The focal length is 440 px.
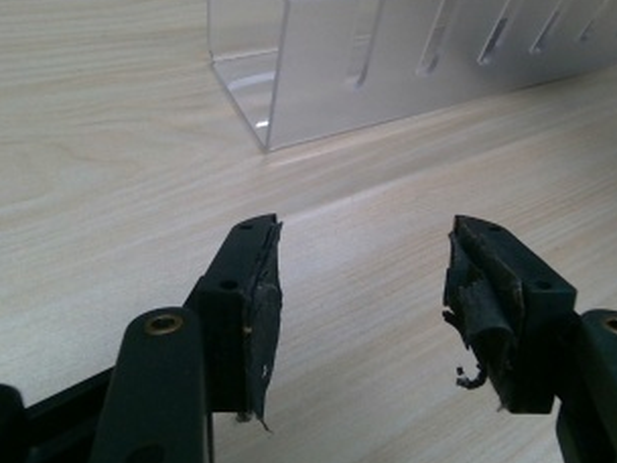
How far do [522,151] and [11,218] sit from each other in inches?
9.02

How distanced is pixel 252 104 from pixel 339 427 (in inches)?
5.67

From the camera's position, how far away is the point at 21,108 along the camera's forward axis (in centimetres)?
18.4

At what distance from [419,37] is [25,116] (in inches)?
6.34

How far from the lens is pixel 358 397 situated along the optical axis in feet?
0.461

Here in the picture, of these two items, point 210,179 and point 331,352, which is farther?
point 210,179

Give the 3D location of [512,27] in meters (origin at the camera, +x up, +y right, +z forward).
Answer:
(0.095, 0.095, 0.198)

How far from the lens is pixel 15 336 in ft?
0.441

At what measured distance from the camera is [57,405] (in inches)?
2.51

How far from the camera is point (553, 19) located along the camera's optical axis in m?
0.209

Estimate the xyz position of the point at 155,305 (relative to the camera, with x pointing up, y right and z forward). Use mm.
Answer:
(-24, -50, 147)

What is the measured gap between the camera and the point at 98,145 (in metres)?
0.180

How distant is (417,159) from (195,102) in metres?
0.106

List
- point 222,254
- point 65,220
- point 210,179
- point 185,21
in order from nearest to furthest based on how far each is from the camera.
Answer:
1. point 222,254
2. point 65,220
3. point 210,179
4. point 185,21

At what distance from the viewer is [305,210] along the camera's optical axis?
0.587ft

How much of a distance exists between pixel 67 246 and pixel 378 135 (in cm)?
13.9

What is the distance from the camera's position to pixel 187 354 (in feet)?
0.207

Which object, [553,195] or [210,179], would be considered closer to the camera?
[210,179]

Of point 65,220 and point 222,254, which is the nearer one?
point 222,254

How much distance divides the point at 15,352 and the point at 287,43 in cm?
12.5

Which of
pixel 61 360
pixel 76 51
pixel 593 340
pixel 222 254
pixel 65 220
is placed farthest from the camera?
pixel 76 51

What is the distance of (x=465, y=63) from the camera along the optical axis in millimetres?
205

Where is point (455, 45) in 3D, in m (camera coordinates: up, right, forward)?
(0.081, 0.065, 0.189)
